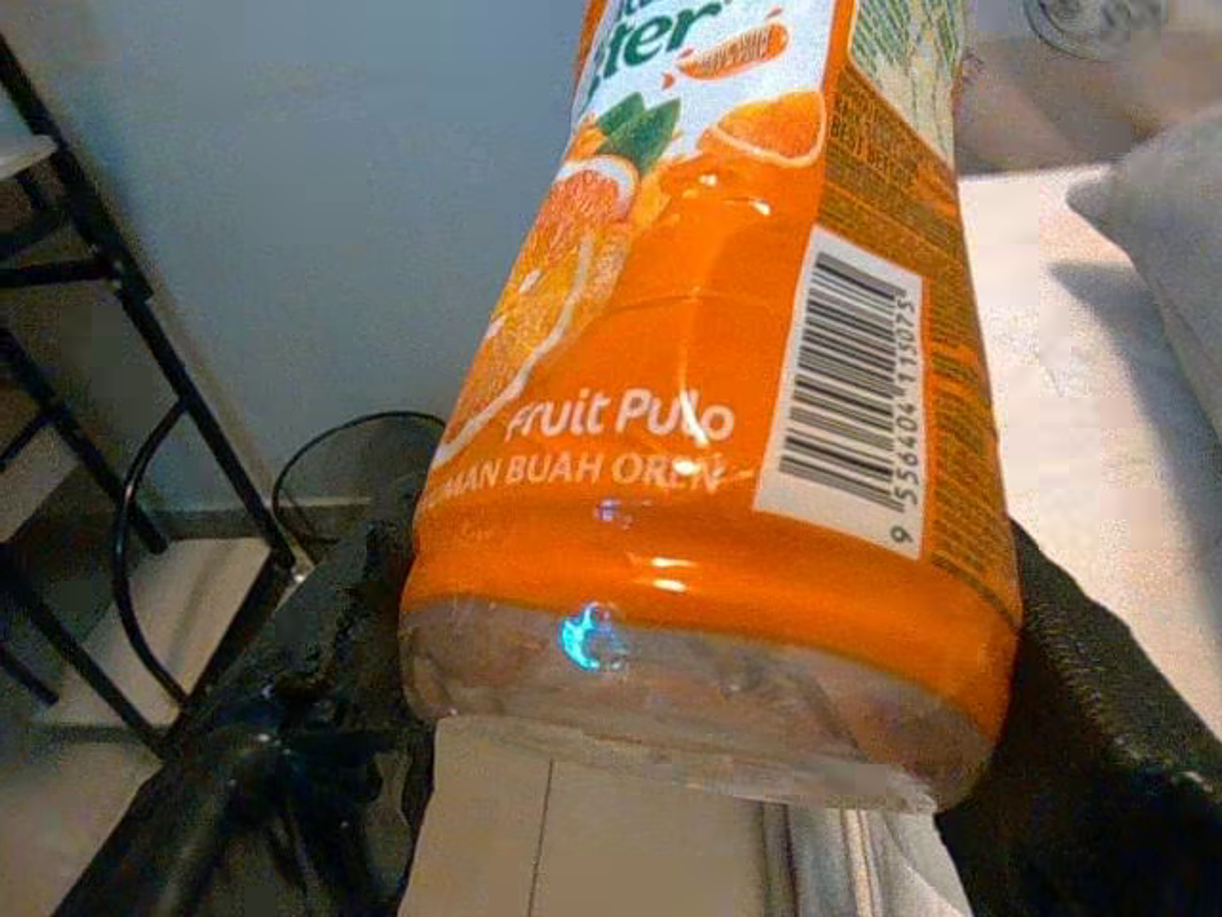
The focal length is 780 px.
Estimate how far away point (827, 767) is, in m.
0.065
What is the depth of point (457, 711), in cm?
7.0
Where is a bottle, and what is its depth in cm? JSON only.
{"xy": [715, 553], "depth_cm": 5.7}
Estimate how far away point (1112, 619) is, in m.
0.067
